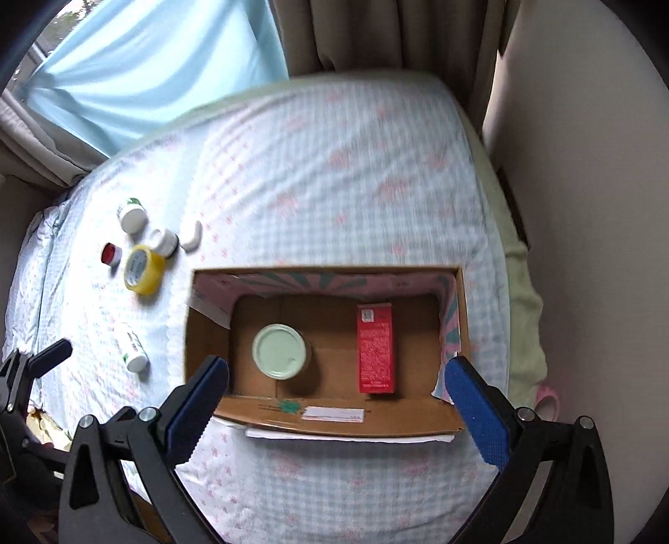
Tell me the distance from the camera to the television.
not in view
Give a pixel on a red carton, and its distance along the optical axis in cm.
(x=374, y=347), 28.7 centimeters
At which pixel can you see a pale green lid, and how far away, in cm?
(x=279, y=351), 30.6 centimeters
